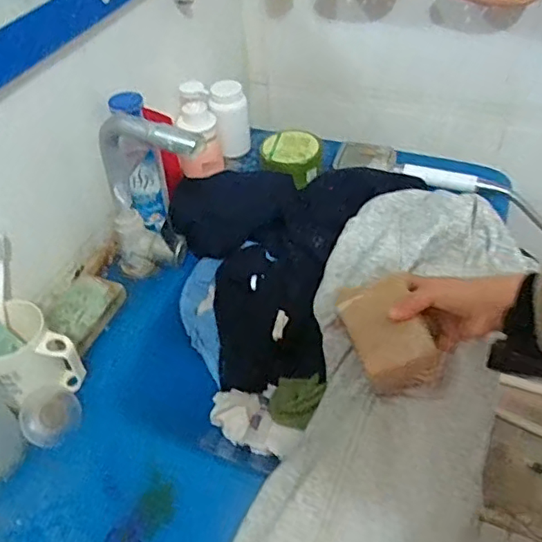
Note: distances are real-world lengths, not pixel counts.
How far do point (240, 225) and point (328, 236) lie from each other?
0.147 meters

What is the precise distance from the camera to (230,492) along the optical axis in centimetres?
56.2

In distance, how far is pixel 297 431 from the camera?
0.656 metres

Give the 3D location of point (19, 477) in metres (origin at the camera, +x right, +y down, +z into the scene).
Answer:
(-0.260, 0.214, 0.559)

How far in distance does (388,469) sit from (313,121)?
0.694 metres

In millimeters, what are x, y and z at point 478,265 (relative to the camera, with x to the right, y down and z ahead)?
(253, -6, 685)

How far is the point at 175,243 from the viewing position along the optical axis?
712 millimetres

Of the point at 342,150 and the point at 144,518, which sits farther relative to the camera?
the point at 342,150

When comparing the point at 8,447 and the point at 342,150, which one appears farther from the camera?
the point at 342,150

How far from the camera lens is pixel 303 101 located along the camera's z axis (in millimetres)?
1023

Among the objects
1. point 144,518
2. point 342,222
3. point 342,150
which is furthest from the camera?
point 342,150

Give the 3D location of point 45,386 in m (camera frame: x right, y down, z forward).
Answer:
(-0.251, 0.129, 0.602)

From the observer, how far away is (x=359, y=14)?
34.88 inches

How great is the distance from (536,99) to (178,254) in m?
0.628

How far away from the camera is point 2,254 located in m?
0.580

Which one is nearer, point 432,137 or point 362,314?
point 362,314

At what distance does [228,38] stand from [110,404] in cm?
66.4

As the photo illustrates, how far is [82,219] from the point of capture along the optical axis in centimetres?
74.8

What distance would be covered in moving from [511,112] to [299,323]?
51.7 centimetres

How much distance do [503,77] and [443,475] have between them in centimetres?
65.1

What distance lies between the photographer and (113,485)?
21.71 inches

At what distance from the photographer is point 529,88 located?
2.915 feet

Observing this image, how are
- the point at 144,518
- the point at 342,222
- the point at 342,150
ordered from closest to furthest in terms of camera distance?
the point at 144,518 → the point at 342,222 → the point at 342,150
